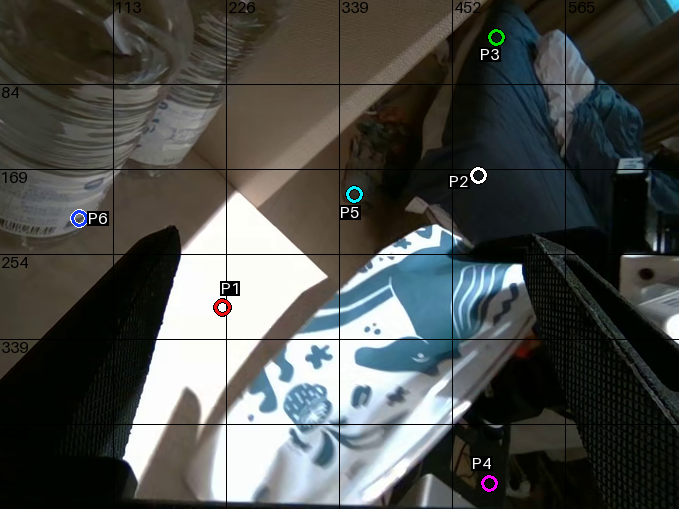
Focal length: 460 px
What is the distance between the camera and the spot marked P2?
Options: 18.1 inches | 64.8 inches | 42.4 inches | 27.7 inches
42.4 inches
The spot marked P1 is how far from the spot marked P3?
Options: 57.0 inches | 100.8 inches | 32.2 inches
57.0 inches
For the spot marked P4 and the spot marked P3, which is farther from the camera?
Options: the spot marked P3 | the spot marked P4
the spot marked P3
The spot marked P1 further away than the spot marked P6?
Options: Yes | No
Yes
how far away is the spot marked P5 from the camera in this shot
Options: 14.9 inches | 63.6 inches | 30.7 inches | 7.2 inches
63.6 inches
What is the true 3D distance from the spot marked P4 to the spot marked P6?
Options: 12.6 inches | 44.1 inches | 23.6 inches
23.6 inches
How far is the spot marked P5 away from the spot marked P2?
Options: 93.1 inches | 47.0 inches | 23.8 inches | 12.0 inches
23.8 inches
